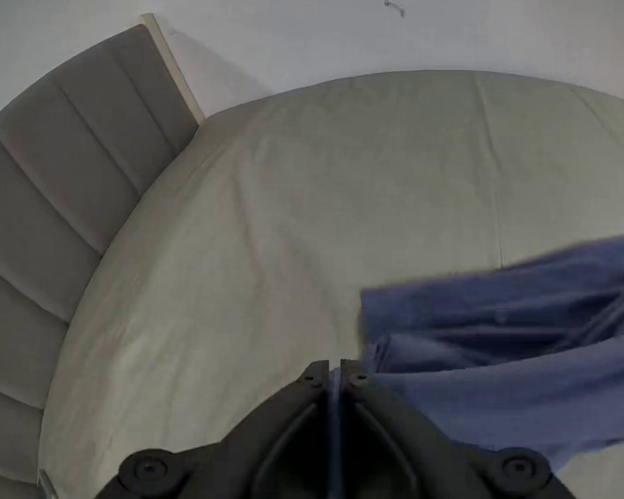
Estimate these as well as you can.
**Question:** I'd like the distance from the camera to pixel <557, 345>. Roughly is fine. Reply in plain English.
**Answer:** Estimated at 124 mm.

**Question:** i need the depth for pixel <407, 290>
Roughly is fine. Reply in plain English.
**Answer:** 188 mm, roughly.

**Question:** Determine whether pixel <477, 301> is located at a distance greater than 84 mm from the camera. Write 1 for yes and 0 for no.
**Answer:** 1

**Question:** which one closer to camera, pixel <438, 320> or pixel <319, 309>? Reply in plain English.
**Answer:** Pixel <438, 320> is nearer the lens.

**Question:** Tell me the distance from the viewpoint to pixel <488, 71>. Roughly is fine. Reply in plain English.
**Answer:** I'd say 435 mm.

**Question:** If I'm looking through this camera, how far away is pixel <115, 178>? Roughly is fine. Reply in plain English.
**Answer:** Pixel <115, 178> sits about 430 mm away.

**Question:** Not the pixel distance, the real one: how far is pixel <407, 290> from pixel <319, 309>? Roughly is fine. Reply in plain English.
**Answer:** Close to 70 mm.

